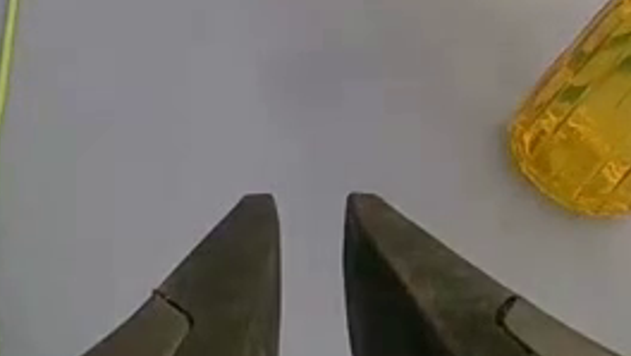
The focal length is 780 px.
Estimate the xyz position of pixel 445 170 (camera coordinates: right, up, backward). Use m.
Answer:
(0.055, 0.004, -0.346)

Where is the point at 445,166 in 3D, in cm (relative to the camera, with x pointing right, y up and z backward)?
(5.6, 0.6, -34.7)

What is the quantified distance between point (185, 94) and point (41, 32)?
0.072m

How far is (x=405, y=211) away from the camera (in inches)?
12.93

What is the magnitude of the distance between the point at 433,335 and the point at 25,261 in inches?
9.25

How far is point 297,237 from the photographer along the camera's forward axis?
0.309 meters

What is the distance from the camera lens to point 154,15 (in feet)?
1.167

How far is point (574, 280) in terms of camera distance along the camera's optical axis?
0.330 m

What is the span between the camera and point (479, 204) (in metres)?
0.339

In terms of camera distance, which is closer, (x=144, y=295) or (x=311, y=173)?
(x=144, y=295)

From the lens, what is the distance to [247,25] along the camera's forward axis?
0.366 meters

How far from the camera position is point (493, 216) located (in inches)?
13.30

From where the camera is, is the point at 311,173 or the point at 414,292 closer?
the point at 414,292

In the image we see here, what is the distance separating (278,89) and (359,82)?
40mm

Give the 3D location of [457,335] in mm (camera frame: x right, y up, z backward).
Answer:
(12, -13, -70)

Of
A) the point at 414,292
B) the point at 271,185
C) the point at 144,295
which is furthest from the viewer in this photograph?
the point at 271,185

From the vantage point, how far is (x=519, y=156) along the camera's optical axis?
0.352 metres

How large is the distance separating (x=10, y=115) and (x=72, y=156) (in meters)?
0.033

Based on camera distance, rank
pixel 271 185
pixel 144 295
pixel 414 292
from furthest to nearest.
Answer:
pixel 271 185 → pixel 144 295 → pixel 414 292

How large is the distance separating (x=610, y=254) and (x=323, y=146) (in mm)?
128

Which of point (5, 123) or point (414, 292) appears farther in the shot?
point (5, 123)

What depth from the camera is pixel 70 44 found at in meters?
0.335

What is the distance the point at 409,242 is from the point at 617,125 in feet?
0.814
